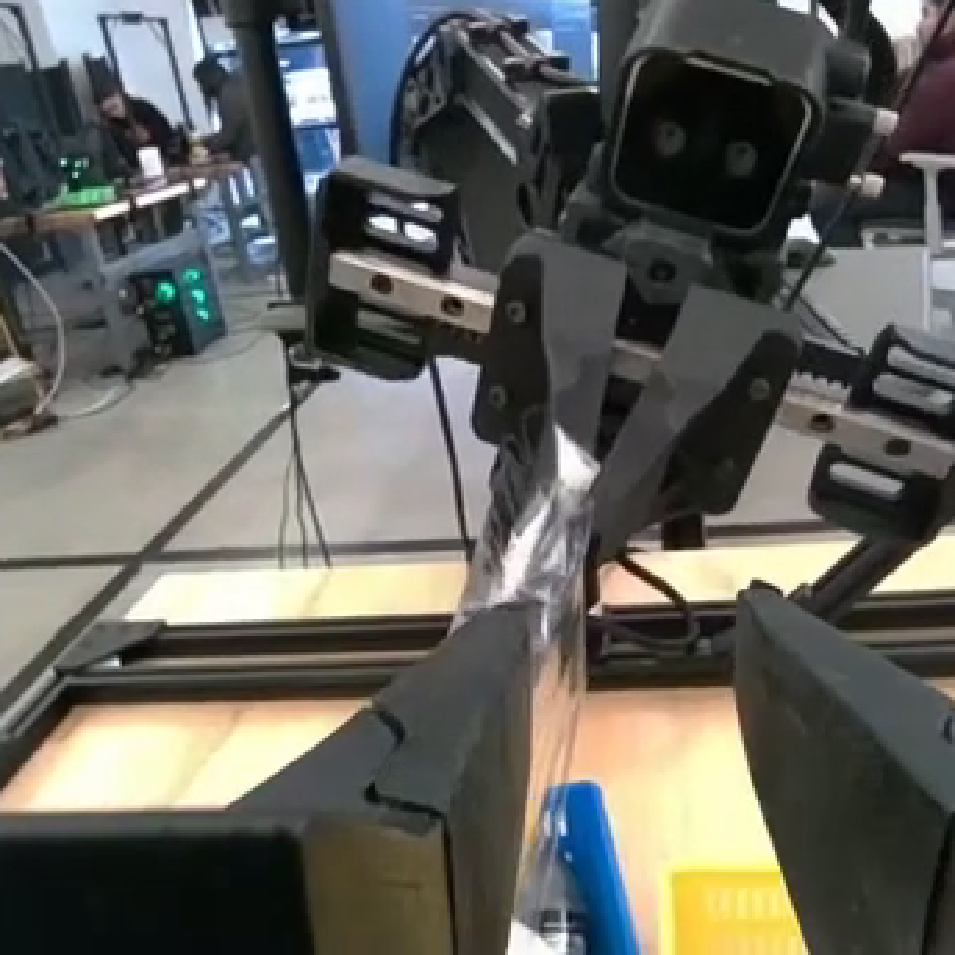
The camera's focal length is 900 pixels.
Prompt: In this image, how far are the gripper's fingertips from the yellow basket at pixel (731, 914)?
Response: Looks like 34.6 centimeters.

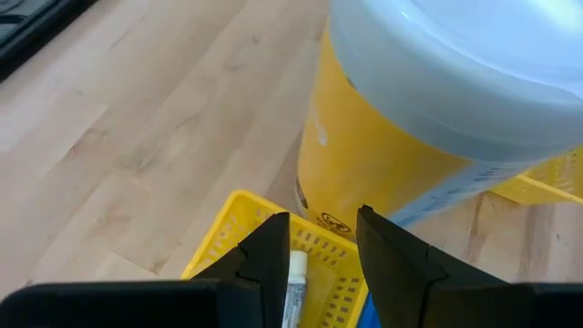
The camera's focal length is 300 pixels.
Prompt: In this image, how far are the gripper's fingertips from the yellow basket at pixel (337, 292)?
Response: Looks like 14.3 centimeters.

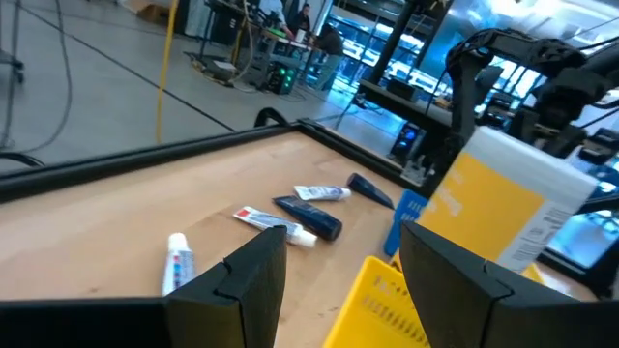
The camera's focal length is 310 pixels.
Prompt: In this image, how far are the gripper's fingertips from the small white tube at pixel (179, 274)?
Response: Looks like 19.9 centimeters.

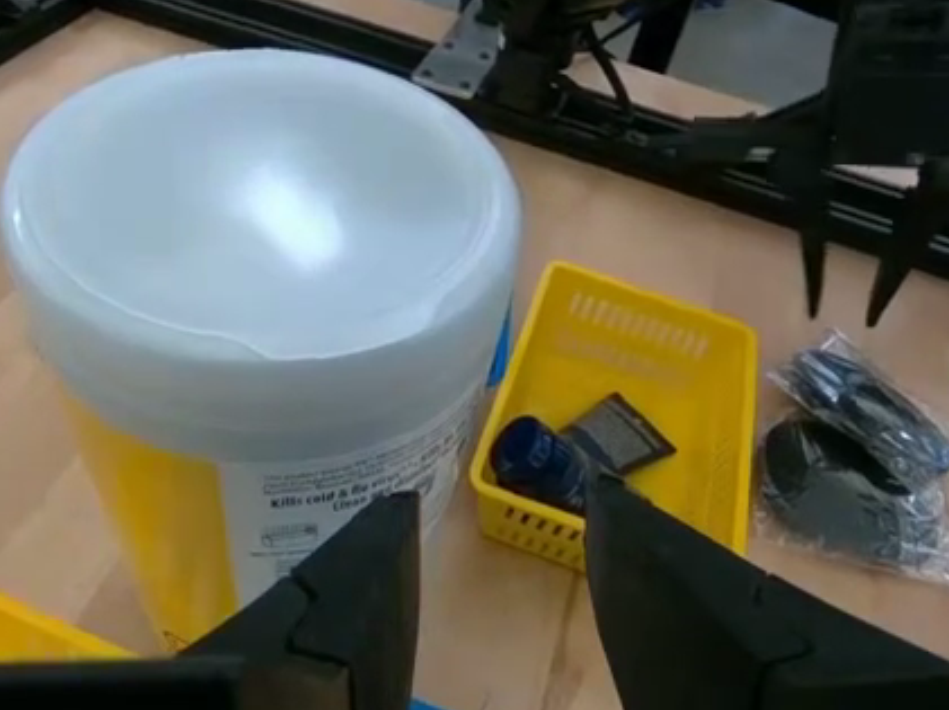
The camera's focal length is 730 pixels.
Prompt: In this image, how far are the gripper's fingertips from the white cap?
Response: Looks like 7.7 centimeters.

